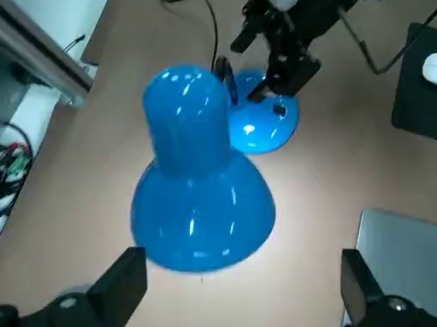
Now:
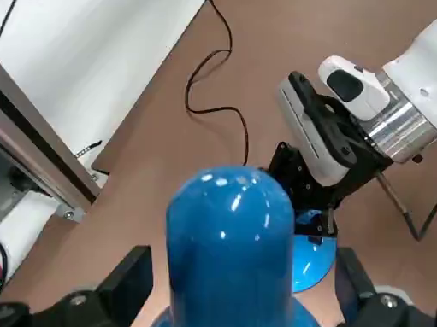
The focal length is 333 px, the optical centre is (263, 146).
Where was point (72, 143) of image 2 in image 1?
[59, 38]
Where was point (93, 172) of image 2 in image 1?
[83, 64]
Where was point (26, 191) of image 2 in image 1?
[29, 84]
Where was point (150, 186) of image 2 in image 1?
[136, 74]
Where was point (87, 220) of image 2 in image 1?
[86, 107]
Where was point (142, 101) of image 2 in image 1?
out of view
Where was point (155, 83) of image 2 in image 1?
out of view
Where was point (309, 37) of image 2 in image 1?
out of view
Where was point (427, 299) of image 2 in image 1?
[371, 153]
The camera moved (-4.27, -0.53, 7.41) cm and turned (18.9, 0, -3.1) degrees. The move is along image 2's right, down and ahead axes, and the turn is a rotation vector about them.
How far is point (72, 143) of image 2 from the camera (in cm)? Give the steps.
In image 1: (59, 38)
Lens distortion: small
Corrected for the turn = (59, 38) rotated by (-18.9, 0, 3.1) degrees = (73, 141)
Disparity in y = 141 - 143 = -2 px, too small to triangulate
Estimated depth ≈ 51.2 cm
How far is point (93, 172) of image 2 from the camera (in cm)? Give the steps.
In image 1: (83, 64)
Lens distortion: small
Corrected for the turn = (83, 64) rotated by (-18.9, 0, 3.1) degrees = (90, 166)
Disparity in y = 166 - 172 = -6 px, too small to triangulate
Estimated depth ≈ 48.2 cm
